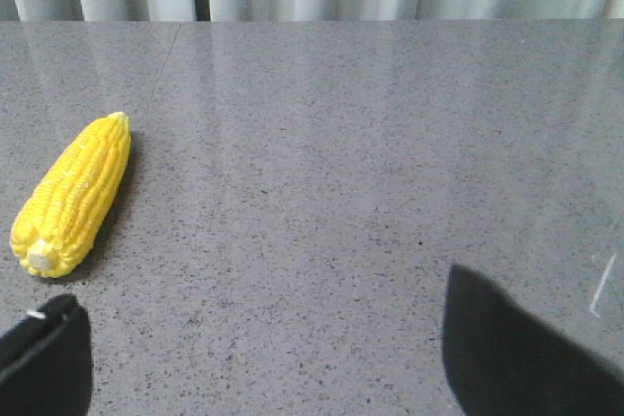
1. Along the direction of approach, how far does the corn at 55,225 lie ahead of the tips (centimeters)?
21.9
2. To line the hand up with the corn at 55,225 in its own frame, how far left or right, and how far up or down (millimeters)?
left by 133, down by 80
